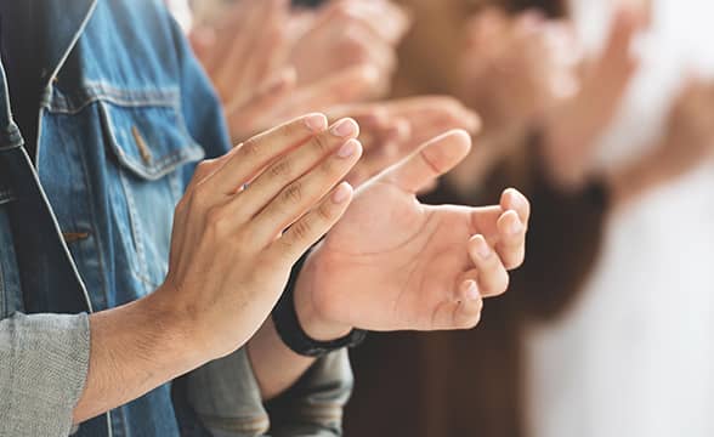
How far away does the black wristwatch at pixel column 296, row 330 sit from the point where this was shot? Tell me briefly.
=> It's 47.2 inches away.
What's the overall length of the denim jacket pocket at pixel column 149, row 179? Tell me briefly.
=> Somewhere around 5.5 inches.
